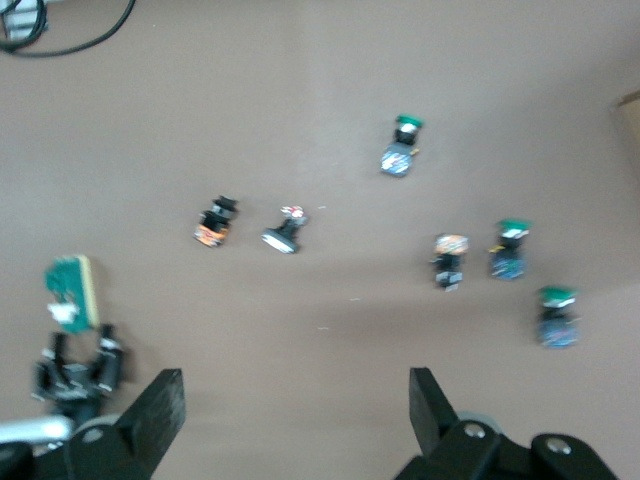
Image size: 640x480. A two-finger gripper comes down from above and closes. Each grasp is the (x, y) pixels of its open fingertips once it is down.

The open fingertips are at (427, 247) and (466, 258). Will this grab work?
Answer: Yes

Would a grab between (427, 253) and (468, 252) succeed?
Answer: Yes

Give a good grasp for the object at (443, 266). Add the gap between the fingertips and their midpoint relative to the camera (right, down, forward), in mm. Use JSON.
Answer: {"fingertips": [[427, 261], [465, 262]], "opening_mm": 53, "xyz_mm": [176, 28, 549]}

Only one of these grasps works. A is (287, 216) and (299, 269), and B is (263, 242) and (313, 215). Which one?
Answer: B

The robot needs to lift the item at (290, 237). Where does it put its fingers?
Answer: [[265, 220], [306, 233]]

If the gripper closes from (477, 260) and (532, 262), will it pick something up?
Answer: Yes

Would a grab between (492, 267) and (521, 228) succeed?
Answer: No

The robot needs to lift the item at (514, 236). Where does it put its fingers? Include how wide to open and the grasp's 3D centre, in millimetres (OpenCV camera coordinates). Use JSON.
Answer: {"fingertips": [[482, 242], [531, 253]], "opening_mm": 66, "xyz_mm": [256, 9, 534]}

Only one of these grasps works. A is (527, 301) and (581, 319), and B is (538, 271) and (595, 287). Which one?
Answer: A

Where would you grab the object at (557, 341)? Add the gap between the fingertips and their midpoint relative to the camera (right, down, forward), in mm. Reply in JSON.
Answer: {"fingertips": [[530, 315], [574, 316]], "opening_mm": 57, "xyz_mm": [319, 103, 532]}

